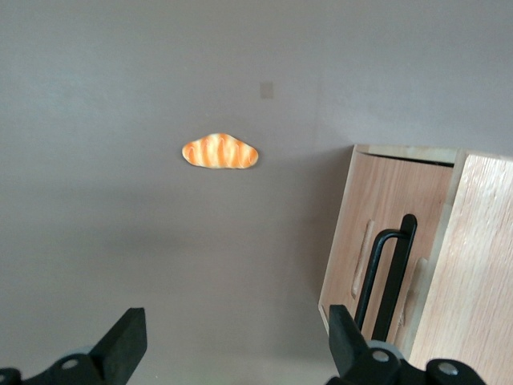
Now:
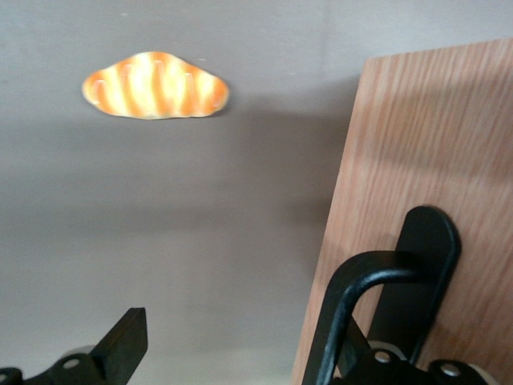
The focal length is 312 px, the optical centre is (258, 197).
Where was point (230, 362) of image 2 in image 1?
[248, 340]
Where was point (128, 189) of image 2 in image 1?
[196, 208]
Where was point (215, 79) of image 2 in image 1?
[251, 148]
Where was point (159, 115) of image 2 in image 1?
[219, 166]
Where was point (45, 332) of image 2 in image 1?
[131, 298]
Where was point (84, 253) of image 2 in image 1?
[164, 246]
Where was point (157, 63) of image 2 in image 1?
[221, 139]
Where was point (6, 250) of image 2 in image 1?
[122, 240]
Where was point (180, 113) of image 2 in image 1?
[231, 166]
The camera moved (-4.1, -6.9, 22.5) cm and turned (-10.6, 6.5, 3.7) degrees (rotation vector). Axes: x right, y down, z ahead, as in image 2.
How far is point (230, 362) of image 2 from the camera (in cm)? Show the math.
Match in image 1: (248, 340)
Lens distortion: small
Without the rotation = (248, 340) rotated by (10.6, -6.5, -3.7) degrees = (221, 277)
Parallax in y = 277 - 362 = -85 px
Pixels from centre = 277 - 197 = 80 px
Depth = (focal length * move down - pixels from centre * move ahead) / parallax = (312 * (-6.9) - 80 * 22.5) / (-85) = (-2152.8 - 1800) / (-85) = -3952.8 / (-85) = 46.5 cm
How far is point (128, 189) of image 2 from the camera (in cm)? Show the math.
Match in image 1: (196, 208)
Lens distortion: small
Without the rotation = (196, 208) rotated by (10.6, -6.5, -3.7) degrees = (156, 155)
Parallax in y = 155 - 189 = -34 px
Pixels from centre = 155 - 197 = -42 px
Depth = (focal length * move down - pixels from centre * move ahead) / parallax = (312 * (-6.9) - (-42) * 22.5) / (-34) = (-2152.8 - (-945)) / (-34) = -1207.8 / (-34) = 35.5 cm
